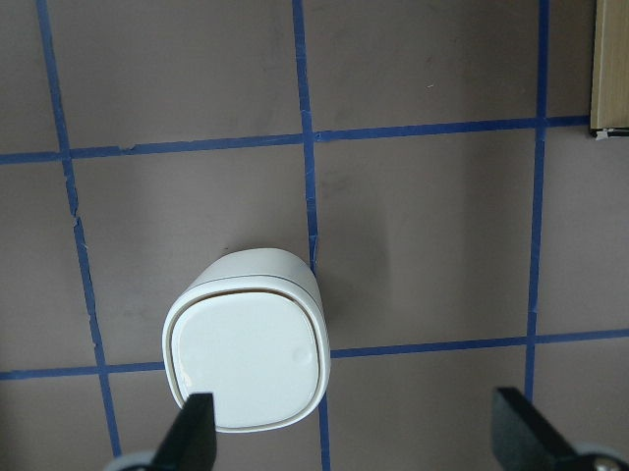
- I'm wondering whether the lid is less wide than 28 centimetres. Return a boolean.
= True
